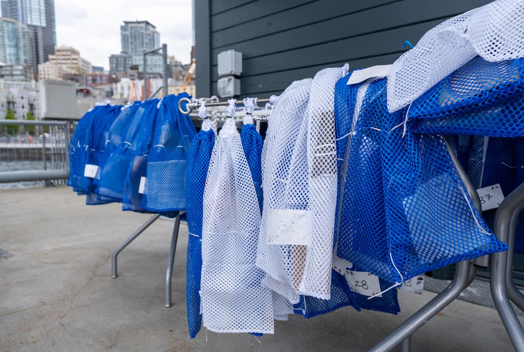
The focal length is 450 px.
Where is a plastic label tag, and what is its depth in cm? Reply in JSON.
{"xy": [368, 74], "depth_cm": 93.7}
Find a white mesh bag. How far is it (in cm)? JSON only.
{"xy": [300, 189], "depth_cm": 97.3}
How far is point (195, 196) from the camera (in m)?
1.195
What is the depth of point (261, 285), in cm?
114.5
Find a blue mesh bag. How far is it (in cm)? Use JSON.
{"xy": [196, 221], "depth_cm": 120.1}
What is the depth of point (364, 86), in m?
0.946
